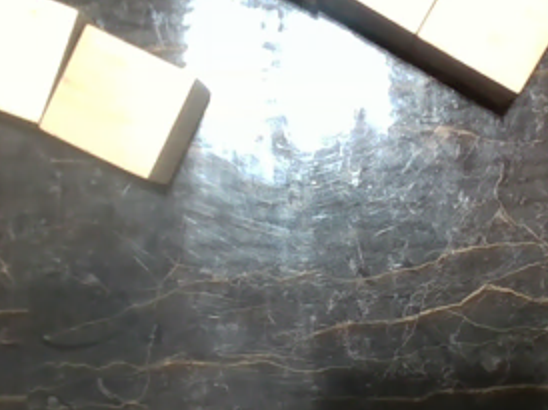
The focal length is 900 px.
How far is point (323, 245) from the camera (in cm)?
42.6
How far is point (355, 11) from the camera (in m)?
0.398
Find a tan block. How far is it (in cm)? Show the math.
Pixel: (129, 105)
Edges: (62, 76), (191, 138)
Size in pixels = sqrt((191 - 62)**2 + (138 - 76)**2) = 143 px
Physical size ~ 6.3 cm
Depth = focal length * physical size / size in pixels = 900 * 6.3 / 143 = 39.7 cm
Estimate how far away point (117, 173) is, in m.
0.425
